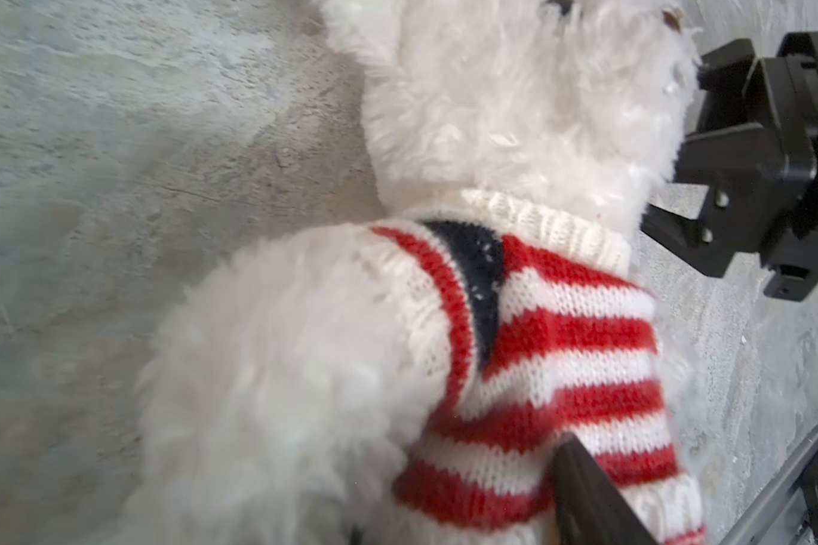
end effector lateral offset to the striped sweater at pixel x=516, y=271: right: 1.4 centimetres
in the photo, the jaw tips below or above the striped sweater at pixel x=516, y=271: below
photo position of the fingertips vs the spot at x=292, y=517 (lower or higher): higher
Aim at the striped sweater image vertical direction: up
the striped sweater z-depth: 9.4 centimetres
